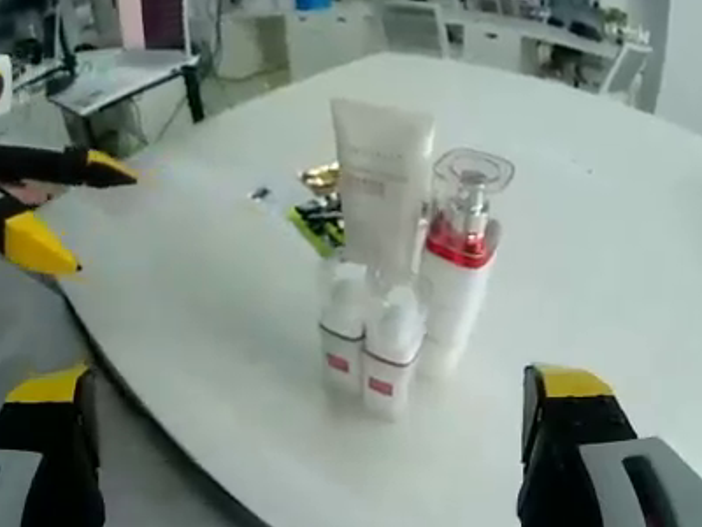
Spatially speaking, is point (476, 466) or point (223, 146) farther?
point (223, 146)

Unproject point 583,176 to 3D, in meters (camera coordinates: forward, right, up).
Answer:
(0.488, 0.366, 0.119)

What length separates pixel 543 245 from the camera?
1.241ft

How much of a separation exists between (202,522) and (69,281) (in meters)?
0.307

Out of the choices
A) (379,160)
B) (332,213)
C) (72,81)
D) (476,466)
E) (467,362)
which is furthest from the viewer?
(72,81)

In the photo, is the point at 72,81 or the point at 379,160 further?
the point at 72,81

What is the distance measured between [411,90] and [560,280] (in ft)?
2.017

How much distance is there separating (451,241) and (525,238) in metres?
0.244

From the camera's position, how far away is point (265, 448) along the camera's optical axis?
230 mm

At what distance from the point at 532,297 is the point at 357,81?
2.416ft

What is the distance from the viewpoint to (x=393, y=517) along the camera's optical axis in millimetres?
194

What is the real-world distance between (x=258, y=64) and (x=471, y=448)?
3.909 m

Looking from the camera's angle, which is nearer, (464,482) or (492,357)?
(464,482)

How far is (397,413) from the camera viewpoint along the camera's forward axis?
0.241 meters

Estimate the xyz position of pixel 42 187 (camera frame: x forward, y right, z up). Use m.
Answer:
(0.209, -0.234, 0.050)

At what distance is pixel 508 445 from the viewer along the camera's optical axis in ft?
0.738

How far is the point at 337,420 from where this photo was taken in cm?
24.8

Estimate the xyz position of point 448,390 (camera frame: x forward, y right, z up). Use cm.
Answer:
(26.2, 7.4, -9.6)

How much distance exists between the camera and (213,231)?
40.8 cm

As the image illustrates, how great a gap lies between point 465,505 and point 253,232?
1.111ft

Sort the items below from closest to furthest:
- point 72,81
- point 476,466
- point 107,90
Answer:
point 476,466 < point 107,90 < point 72,81

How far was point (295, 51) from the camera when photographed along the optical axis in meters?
2.749

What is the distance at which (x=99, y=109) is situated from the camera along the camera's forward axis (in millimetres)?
479
